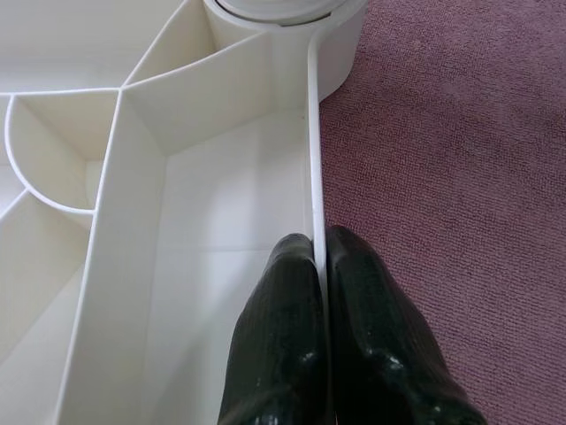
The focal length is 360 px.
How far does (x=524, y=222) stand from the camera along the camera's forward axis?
133mm

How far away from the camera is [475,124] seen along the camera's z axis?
0.15 meters

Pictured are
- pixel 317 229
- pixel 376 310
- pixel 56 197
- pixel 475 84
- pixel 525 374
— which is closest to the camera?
pixel 376 310

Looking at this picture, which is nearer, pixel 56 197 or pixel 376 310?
pixel 376 310

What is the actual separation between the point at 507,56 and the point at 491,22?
0.94 inches

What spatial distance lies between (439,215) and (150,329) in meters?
0.11

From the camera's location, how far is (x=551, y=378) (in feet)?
0.36

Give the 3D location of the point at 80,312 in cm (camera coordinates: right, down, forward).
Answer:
(-5.3, 2.6, 9.2)

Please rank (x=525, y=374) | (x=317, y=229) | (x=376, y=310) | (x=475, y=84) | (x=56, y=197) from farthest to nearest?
(x=475, y=84) → (x=56, y=197) → (x=525, y=374) → (x=317, y=229) → (x=376, y=310)

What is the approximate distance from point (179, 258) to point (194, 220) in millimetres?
16

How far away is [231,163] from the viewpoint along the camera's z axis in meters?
0.15

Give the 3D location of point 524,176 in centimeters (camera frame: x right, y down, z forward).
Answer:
(9.3, -1.3, 14.1)

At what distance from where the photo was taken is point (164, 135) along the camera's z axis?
0.15m

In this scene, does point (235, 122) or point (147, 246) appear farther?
point (235, 122)

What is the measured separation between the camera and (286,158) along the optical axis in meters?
0.15

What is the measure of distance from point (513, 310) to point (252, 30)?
13.3 cm

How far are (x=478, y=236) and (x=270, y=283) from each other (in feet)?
0.32

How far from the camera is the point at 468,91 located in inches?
6.44

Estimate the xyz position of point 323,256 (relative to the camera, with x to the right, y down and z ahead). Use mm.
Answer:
(8, 10, 78)

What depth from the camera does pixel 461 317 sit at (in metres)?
0.12

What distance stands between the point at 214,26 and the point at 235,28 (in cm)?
1.5

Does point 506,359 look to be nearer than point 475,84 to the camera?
Yes

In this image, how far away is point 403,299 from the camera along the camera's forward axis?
66 millimetres
